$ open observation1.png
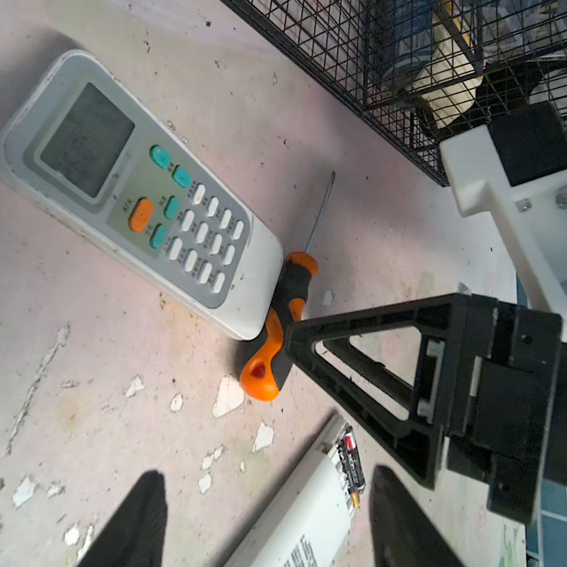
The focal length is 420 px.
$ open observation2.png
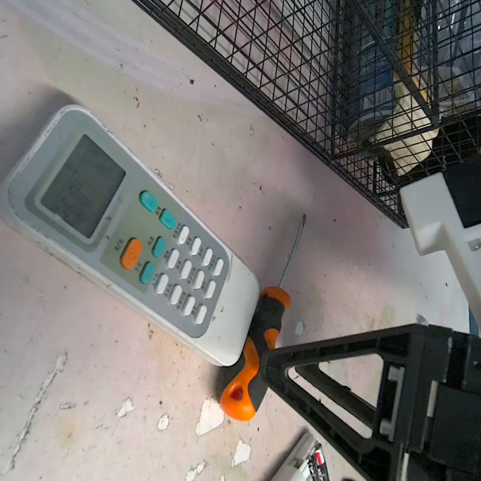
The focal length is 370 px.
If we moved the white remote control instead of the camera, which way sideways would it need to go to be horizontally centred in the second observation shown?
right
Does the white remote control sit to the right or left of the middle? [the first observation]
left
